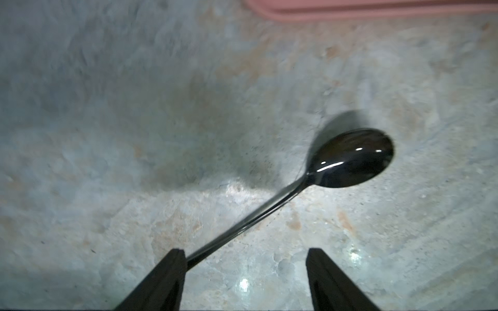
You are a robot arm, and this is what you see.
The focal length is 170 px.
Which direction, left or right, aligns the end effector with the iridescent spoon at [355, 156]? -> My answer: right.
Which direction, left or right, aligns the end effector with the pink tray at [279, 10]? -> My answer: right.
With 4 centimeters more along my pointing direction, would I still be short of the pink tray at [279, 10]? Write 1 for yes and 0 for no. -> 1
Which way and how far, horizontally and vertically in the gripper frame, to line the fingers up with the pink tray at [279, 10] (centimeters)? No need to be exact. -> It's 2 centimeters to the right and 12 centimeters up in the gripper's frame.
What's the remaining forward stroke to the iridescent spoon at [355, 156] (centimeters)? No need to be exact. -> About 4 centimeters, forward only.
